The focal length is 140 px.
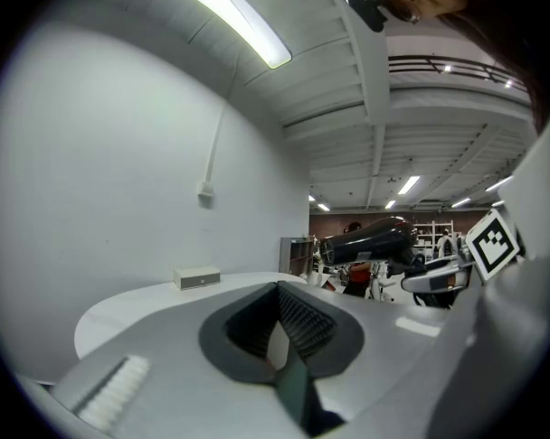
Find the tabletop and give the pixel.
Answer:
(152, 303)

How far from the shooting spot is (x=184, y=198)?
714mm

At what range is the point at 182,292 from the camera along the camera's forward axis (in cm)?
54.7

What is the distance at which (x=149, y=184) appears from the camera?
0.543 m

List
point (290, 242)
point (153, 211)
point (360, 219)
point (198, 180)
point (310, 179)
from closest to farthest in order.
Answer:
point (153, 211), point (198, 180), point (290, 242), point (310, 179), point (360, 219)

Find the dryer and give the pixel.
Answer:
[368, 240]

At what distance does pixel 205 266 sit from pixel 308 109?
1957 mm

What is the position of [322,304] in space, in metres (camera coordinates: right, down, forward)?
(0.028, 0.051, 0.071)

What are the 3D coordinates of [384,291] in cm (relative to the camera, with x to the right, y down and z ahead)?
(255.0, 168.4, 249.7)

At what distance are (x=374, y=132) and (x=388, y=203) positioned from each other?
3595mm

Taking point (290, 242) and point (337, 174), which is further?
point (337, 174)

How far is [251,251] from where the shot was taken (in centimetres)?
118.9

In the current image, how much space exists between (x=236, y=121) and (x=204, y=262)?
117.6 centimetres

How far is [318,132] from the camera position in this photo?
151.0 cm

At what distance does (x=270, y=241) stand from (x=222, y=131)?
1117mm

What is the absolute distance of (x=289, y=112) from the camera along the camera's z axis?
1.462 meters

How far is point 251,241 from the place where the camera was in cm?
119.0

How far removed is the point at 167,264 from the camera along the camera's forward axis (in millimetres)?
621
